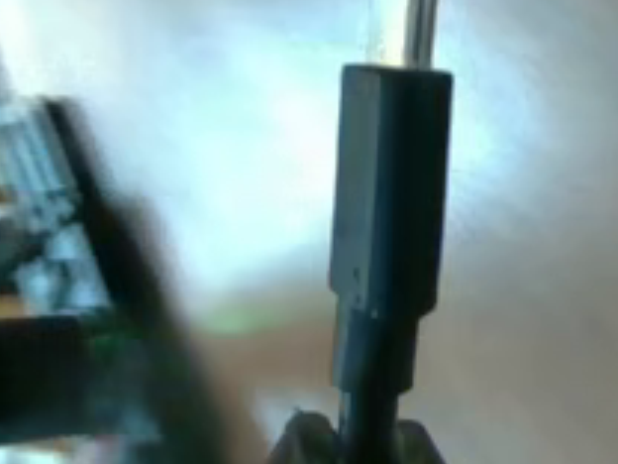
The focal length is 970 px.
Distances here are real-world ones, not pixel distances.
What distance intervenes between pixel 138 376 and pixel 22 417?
0.06 metres

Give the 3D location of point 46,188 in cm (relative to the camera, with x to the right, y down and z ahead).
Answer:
(-15.6, -2.7, 58.9)

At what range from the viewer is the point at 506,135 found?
0.34 metres

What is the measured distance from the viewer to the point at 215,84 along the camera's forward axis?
49.5cm

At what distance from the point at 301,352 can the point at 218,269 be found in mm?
77

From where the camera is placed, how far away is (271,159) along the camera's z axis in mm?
453

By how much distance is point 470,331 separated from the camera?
0.35 m

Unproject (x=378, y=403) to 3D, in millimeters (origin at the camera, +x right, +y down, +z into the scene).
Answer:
(6, 15, 88)

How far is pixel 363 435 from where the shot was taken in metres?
0.09

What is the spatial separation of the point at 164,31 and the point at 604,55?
0.30 metres

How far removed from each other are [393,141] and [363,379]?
0.02m

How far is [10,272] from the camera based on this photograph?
594 mm

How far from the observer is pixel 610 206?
11.98 inches

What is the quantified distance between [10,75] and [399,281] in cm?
68.3

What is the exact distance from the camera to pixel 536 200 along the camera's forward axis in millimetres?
329

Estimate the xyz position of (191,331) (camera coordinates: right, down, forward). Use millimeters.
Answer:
(-59, 49, 510)

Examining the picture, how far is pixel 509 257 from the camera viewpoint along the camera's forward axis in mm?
339

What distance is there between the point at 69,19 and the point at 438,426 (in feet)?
1.32
